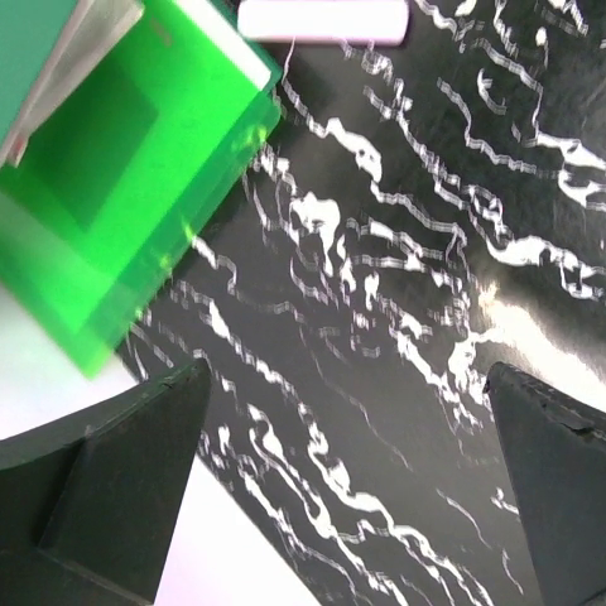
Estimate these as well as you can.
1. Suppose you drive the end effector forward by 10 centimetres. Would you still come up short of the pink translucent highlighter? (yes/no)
yes
